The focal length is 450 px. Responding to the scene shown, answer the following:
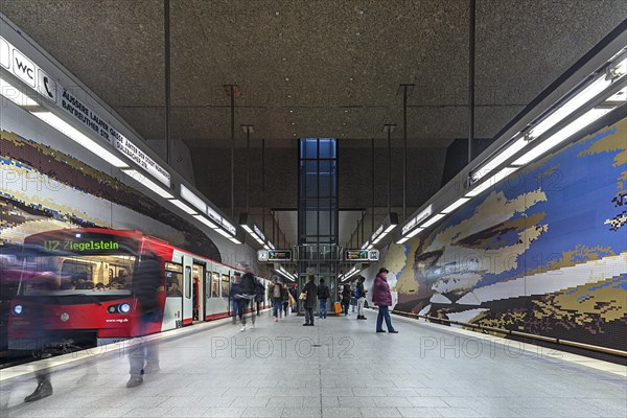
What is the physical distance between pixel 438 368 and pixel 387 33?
4.43m

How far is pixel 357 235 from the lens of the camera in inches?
1096

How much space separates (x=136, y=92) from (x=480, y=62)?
5.94 m

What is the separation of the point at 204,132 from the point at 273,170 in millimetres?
8145

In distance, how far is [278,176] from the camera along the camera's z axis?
61.8 feet

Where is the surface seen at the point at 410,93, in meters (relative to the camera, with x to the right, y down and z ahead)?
(1.77, -2.11, 8.32)

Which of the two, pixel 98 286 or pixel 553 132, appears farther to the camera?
pixel 98 286

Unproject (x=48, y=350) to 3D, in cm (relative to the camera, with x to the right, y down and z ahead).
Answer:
(-367, 196, 629)

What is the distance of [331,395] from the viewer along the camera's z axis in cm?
413

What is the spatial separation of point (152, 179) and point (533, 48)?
18.7ft

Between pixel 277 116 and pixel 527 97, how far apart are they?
4.88 metres

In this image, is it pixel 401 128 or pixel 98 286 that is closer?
pixel 98 286

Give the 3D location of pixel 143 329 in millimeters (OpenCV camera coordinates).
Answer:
(-1740, 1237, 4656)

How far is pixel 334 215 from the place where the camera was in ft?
57.3

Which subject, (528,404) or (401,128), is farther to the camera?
(401,128)

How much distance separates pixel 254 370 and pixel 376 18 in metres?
4.67

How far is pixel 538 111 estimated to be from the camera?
4.20m

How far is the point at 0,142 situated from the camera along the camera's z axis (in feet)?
18.5

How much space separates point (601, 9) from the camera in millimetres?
5789

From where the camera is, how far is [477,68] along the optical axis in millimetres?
7359

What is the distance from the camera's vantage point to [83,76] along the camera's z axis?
7.60 m

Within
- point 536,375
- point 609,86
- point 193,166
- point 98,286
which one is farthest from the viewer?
point 193,166

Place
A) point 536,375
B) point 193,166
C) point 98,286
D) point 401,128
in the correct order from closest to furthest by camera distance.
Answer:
point 536,375 < point 98,286 < point 401,128 < point 193,166
